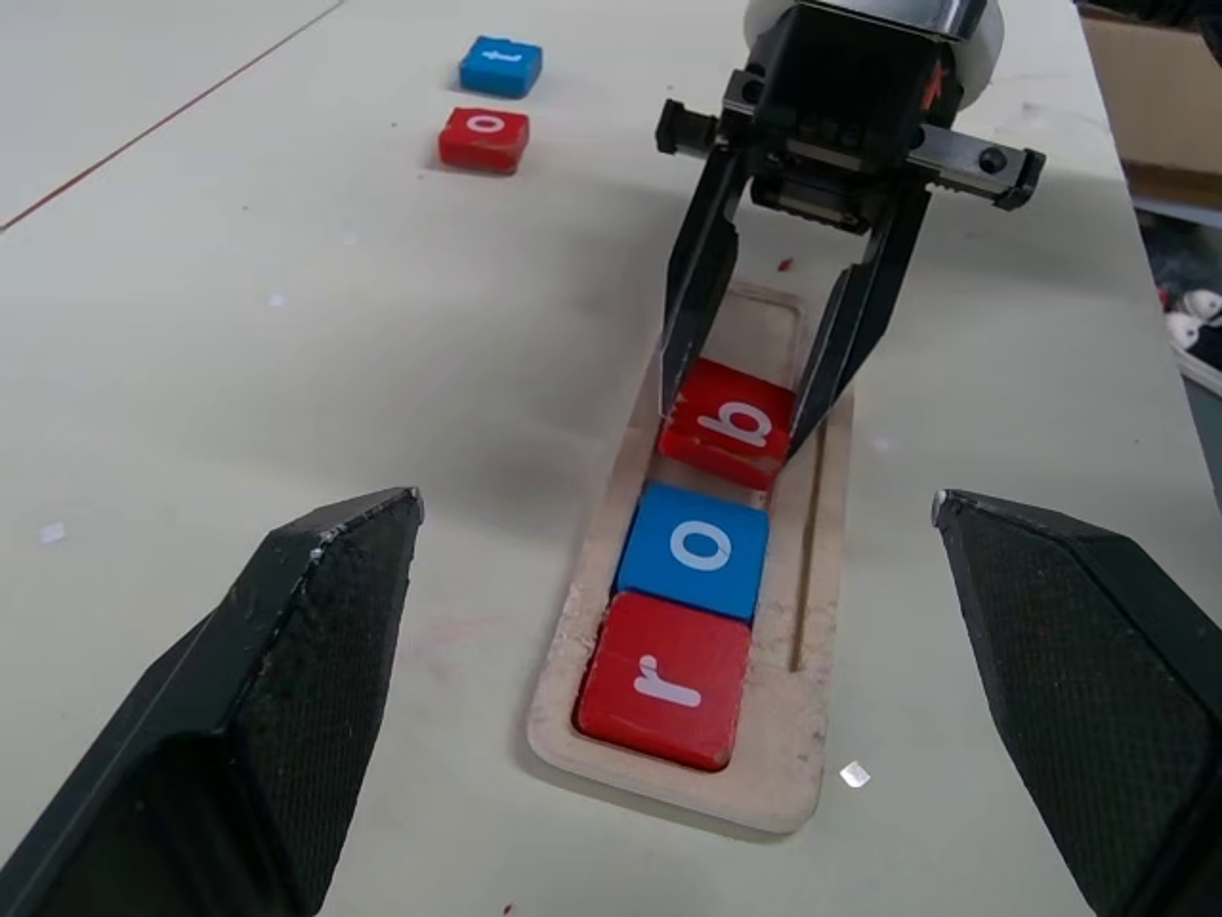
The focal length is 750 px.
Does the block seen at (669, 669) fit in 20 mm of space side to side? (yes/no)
No.

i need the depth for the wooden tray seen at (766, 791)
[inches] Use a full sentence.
The distance from the camera to the wooden tray seen at (766, 791) is 5.8 in.

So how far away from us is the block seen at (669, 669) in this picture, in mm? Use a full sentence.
The block seen at (669, 669) sits 154 mm from the camera.

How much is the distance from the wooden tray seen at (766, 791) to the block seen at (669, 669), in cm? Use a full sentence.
The distance of the wooden tray seen at (766, 791) from the block seen at (669, 669) is about 3.0 cm.

